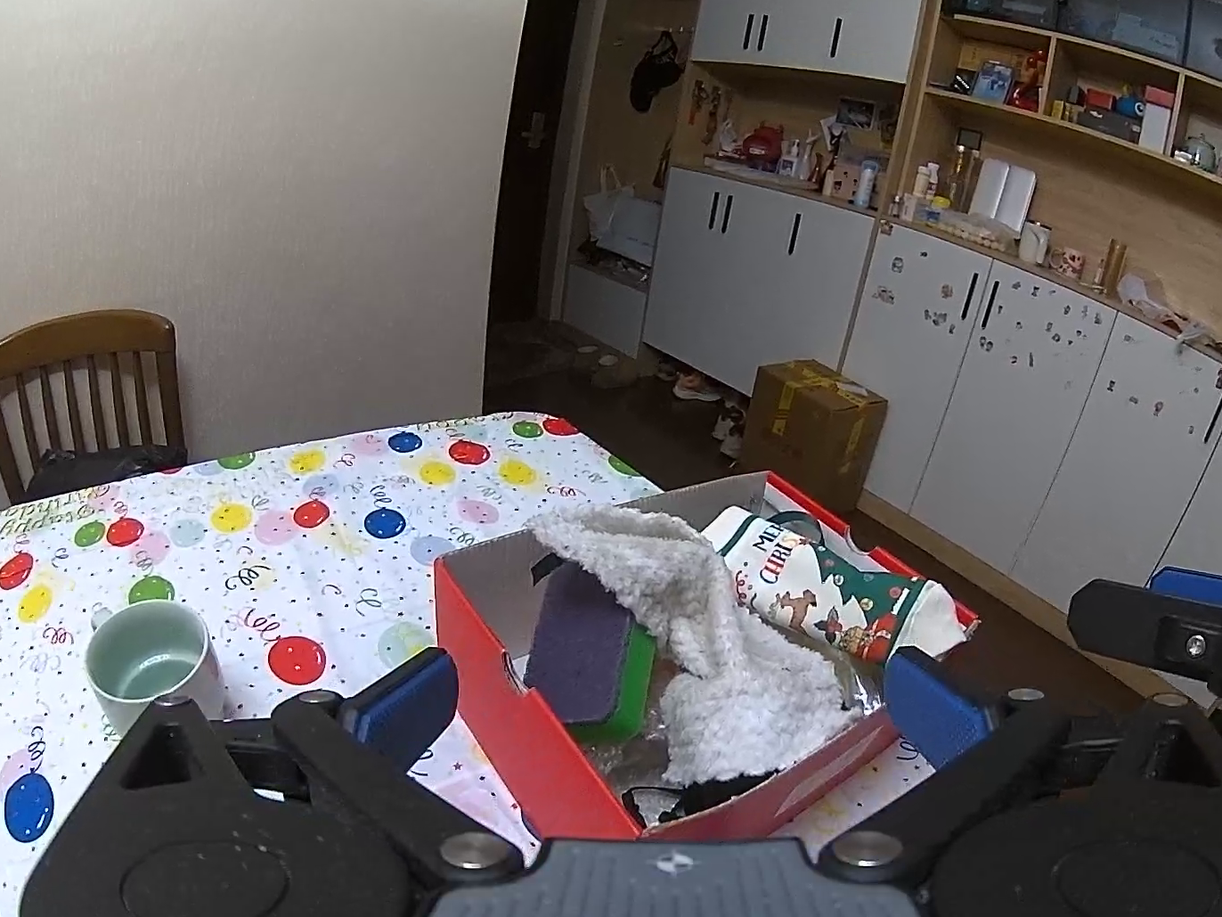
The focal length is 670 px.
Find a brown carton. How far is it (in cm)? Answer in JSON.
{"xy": [813, 427], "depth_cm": 200.3}
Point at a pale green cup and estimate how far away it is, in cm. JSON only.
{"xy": [150, 672], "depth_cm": 32.6}
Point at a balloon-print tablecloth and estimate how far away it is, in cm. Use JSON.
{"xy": [341, 525], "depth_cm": 54.4}
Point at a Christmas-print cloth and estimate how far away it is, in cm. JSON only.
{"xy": [822, 587], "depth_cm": 39.8}
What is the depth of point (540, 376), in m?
2.846
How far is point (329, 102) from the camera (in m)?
0.984
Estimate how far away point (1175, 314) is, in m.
1.463
